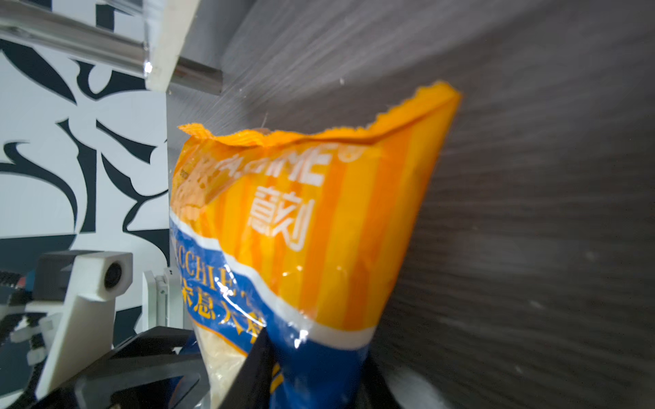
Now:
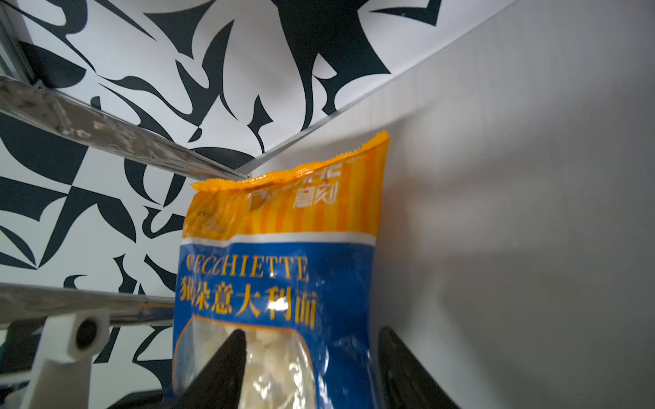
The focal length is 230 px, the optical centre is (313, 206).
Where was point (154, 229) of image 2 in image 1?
[94, 89]
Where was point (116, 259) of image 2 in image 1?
[59, 124]
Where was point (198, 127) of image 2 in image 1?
out of view
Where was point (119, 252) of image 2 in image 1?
[61, 116]
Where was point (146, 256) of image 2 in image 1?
[97, 121]
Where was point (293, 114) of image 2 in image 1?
out of view
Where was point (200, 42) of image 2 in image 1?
out of view
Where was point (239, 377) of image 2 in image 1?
on the gripper
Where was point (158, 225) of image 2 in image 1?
[98, 84]
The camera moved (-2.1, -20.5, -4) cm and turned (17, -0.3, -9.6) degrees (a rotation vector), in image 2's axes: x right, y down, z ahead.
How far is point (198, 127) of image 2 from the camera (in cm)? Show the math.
Match in image 1: out of view, so can't triangulate
Depth by eye ≈ 50.0 cm
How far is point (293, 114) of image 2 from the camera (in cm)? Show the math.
Match in image 1: out of view, so can't triangulate
Depth by eye ≈ 40.2 cm
